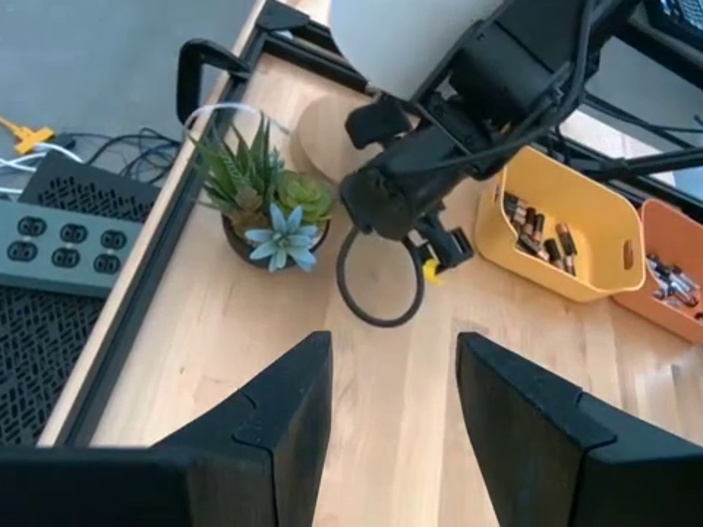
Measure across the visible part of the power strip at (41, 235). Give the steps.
Physical span ~ 11.8 cm
Edges: (34, 289), (45, 206)
Apparent span = sqrt((45 - 34)**2 + (289 - 206)**2) = 84 px
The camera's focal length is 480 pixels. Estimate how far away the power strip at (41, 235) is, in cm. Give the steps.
Depth = focal length * physical span / apparent span = 480 * 11.8 / 84 = 67.4 cm
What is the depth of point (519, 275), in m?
0.60
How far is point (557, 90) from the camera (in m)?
0.32
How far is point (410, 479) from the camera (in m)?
0.44
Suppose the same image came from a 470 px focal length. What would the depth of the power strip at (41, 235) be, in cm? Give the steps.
Depth = focal length * physical span / apparent span = 470 * 11.8 / 84 = 66.0 cm
